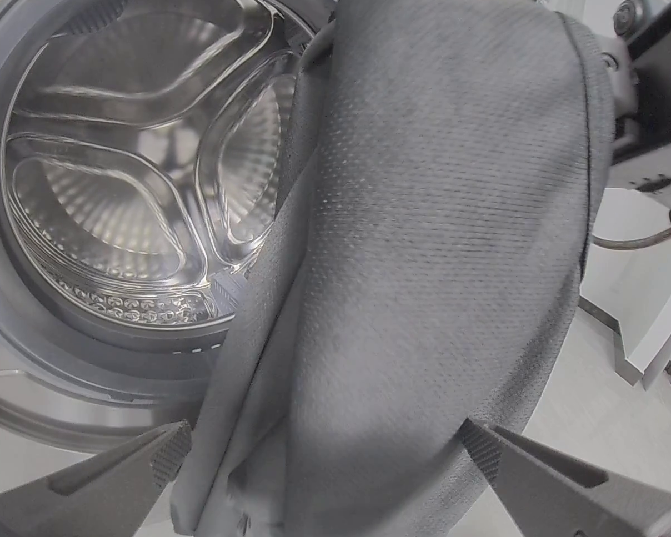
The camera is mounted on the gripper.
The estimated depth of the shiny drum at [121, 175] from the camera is 333 mm.
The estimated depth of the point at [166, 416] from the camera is 202 mm.
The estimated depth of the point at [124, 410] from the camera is 174 mm.
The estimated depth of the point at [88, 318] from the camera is 192 mm.
